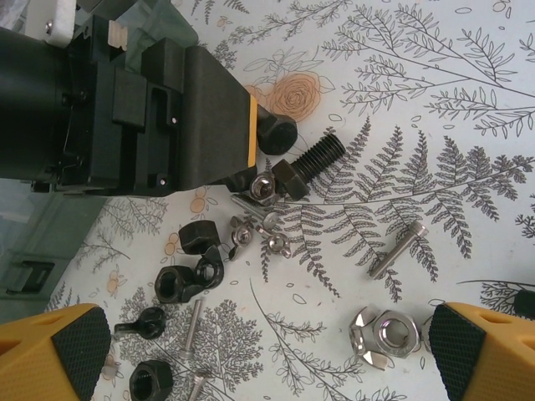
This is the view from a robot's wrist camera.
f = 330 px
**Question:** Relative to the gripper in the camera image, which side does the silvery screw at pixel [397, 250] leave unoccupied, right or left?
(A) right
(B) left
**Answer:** B

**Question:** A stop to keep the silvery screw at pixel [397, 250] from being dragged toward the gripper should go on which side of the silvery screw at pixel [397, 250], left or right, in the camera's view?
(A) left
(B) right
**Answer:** A

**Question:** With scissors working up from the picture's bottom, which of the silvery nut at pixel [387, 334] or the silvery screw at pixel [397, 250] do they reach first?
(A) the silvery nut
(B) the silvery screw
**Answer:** A

